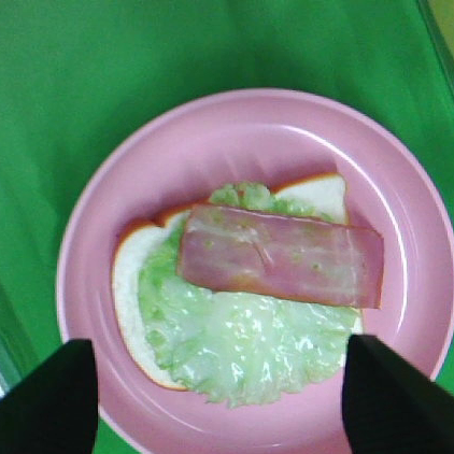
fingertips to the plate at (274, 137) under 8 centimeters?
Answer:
Nope.
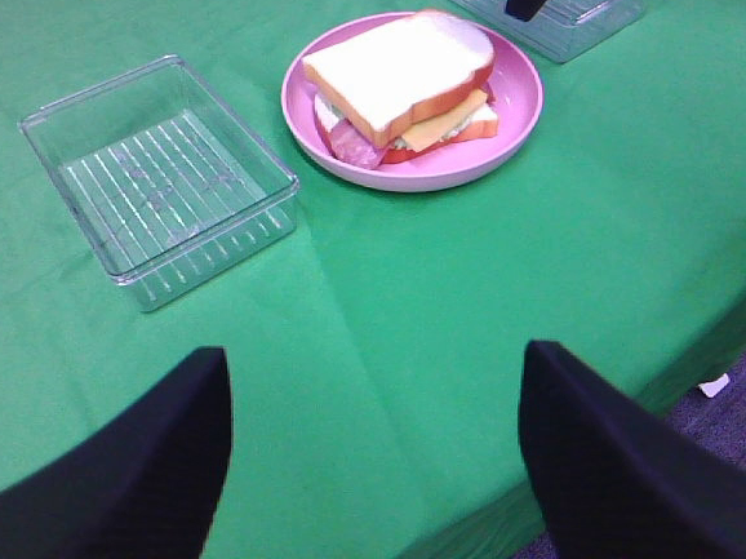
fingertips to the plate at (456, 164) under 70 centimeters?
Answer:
Yep.
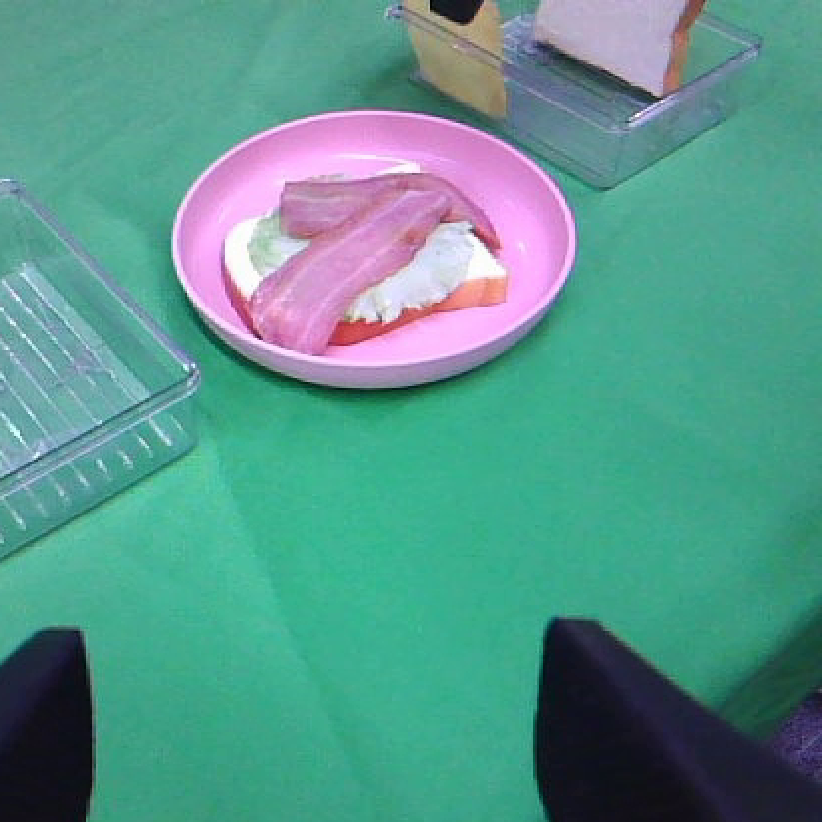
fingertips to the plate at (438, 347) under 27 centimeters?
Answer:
Nope.
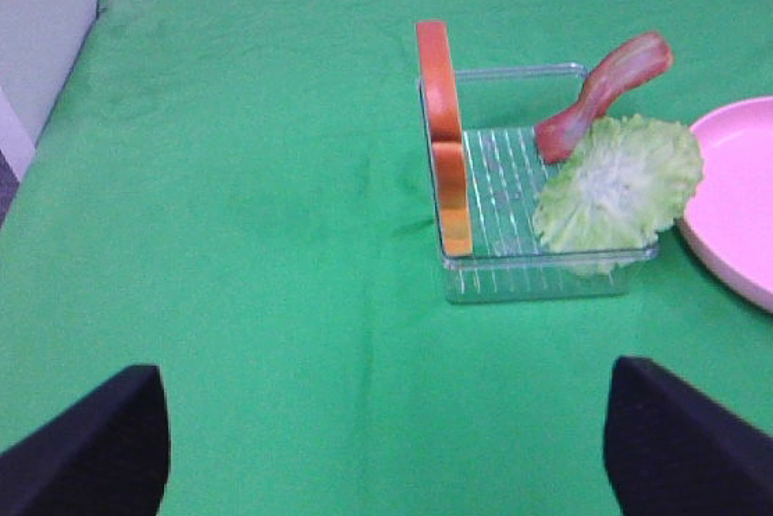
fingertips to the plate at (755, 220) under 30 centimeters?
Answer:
Nope.
